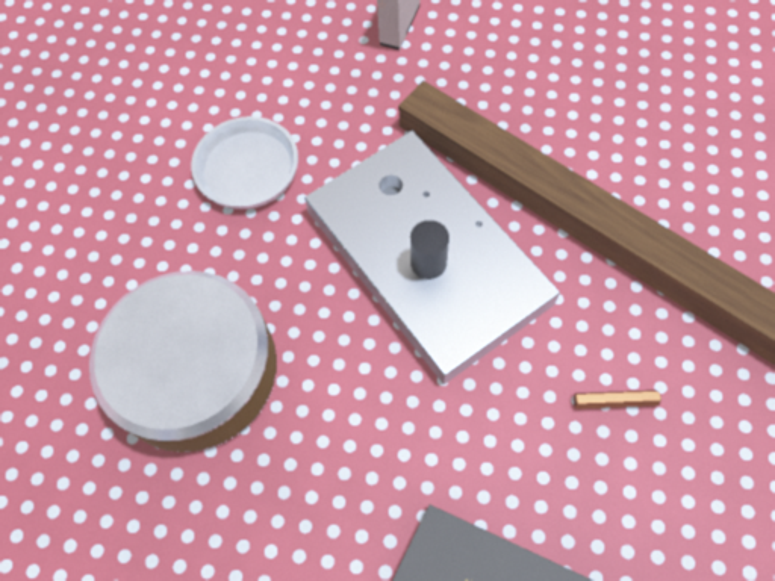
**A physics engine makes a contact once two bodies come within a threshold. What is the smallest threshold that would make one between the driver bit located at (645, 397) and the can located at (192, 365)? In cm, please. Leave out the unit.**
14.9

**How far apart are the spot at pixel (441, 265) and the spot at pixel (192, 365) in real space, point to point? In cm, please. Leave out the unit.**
12.9

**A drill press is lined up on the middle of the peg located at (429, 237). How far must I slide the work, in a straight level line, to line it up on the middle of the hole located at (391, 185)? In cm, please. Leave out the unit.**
5.2

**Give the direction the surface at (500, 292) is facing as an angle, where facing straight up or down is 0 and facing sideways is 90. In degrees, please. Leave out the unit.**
0

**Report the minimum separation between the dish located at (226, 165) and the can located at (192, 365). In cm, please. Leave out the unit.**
5.1

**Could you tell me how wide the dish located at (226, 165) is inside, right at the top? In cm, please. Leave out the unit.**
5.6

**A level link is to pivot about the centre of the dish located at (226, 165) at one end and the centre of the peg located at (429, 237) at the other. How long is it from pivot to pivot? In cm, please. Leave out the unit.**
12.5

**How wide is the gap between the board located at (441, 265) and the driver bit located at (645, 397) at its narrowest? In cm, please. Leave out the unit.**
4.2

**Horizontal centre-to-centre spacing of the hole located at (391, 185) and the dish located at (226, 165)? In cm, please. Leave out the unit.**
8.7

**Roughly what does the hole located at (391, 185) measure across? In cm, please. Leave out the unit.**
1.3

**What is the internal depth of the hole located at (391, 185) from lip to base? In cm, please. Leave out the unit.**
1.2

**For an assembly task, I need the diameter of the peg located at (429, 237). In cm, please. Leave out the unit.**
1.9

